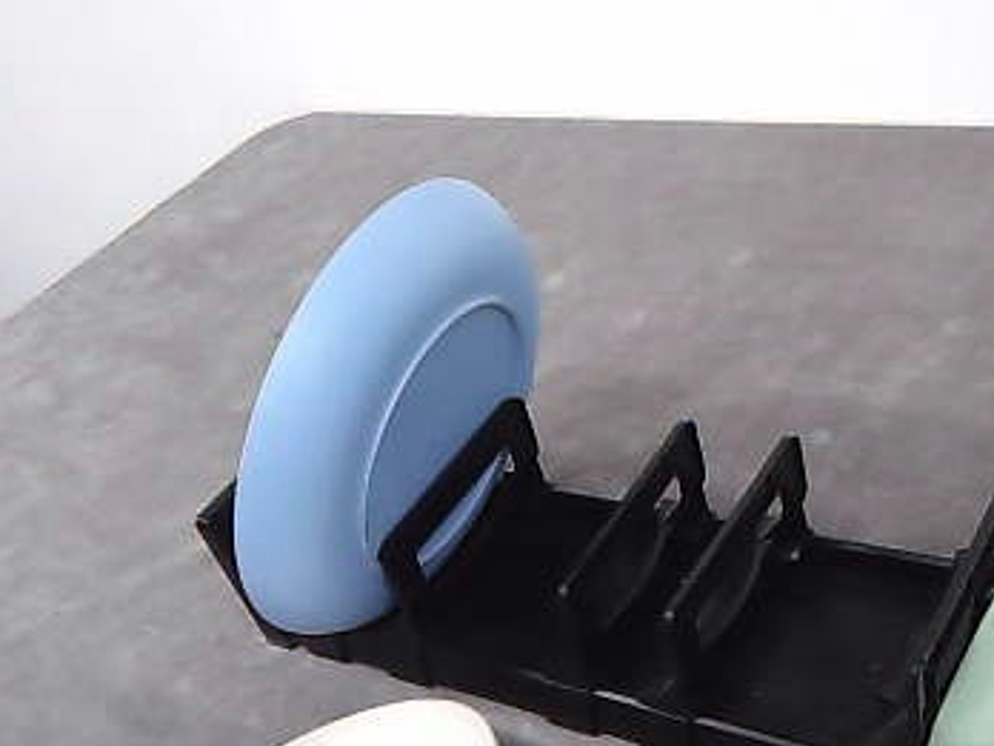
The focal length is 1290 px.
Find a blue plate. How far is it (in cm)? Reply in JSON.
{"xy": [412, 330], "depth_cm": 47.9}
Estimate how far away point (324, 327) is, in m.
0.451
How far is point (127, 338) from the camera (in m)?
0.888
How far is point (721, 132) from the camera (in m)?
0.877
